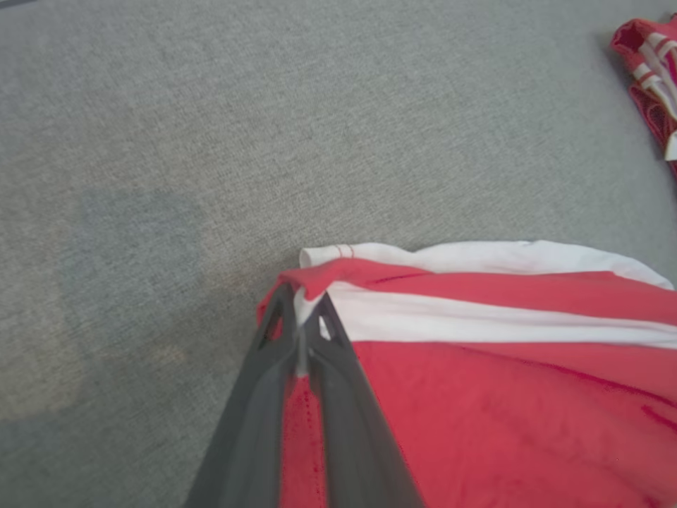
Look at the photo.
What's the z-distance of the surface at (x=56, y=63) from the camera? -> about 4.1 inches
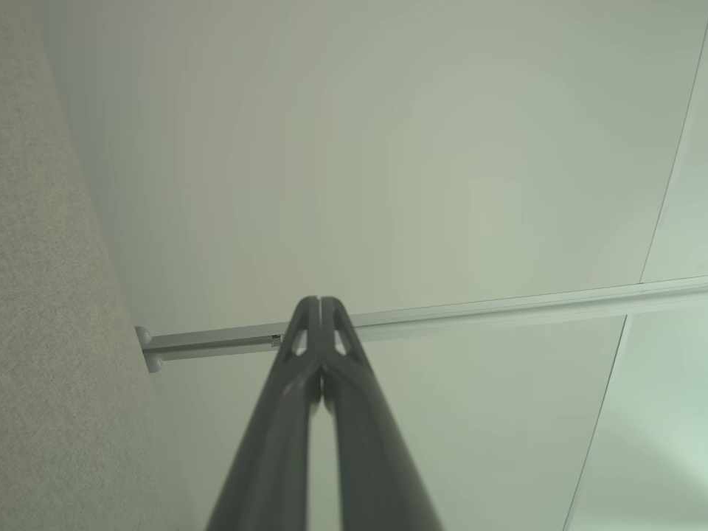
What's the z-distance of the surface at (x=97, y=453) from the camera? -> about 9.9 inches
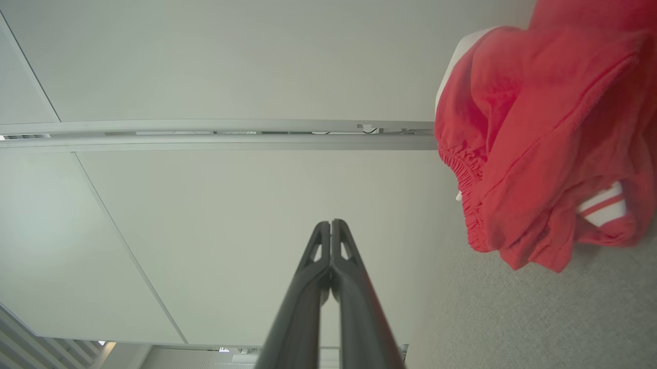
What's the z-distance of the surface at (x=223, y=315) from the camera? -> about 43.1 inches
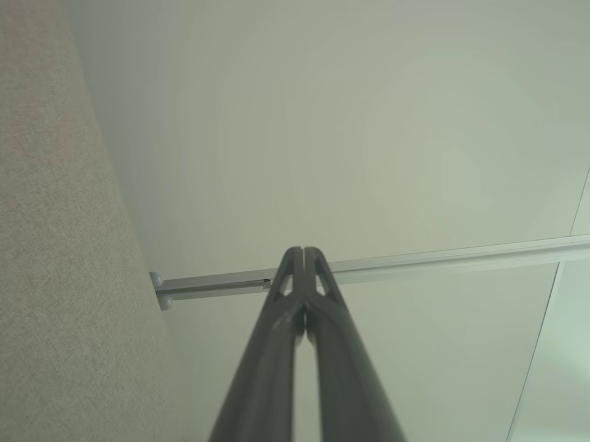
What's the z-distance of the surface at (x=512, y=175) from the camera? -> about 26.1 inches
